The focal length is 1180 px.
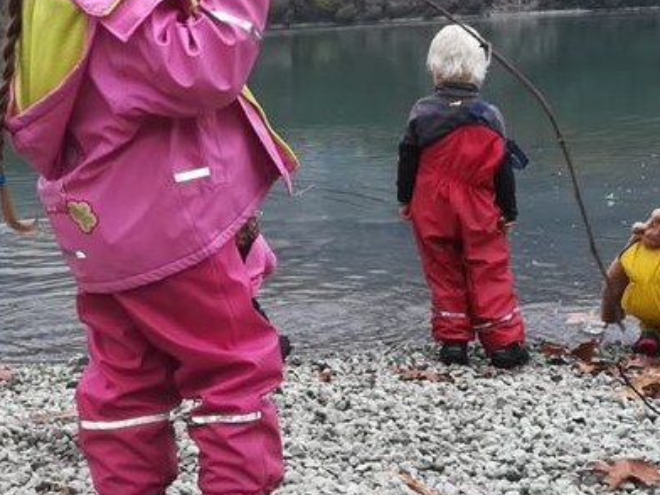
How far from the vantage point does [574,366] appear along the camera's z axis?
6.61 meters

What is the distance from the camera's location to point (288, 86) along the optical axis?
28517mm

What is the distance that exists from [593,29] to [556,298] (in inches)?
1799

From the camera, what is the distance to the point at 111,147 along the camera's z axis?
9.49 ft

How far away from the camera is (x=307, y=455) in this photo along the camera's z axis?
4.61m

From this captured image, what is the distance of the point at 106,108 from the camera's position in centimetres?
289

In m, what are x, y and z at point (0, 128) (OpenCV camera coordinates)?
(-0.87, -0.32, 3.07)

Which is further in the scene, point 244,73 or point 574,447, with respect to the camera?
point 574,447

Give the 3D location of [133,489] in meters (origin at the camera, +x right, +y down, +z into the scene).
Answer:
(-0.54, 0.66, 3.19)

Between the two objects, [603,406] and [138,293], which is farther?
[603,406]

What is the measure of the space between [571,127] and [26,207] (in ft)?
30.3

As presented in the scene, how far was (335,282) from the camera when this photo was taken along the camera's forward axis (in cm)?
1000

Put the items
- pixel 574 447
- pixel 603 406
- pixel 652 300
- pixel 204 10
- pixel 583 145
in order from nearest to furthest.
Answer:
pixel 204 10
pixel 574 447
pixel 603 406
pixel 652 300
pixel 583 145

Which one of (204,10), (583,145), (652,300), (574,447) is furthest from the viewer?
(583,145)

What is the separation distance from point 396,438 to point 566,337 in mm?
3746

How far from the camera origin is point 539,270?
1021cm

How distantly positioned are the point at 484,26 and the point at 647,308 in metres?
54.7

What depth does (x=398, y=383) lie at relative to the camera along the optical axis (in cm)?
632

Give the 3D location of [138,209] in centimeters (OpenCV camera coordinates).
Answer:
(-48, -10, 291)

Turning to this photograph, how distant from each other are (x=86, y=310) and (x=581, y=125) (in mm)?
17043

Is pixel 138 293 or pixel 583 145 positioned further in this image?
pixel 583 145

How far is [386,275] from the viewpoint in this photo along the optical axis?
1019 cm

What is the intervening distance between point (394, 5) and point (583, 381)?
67.2 metres
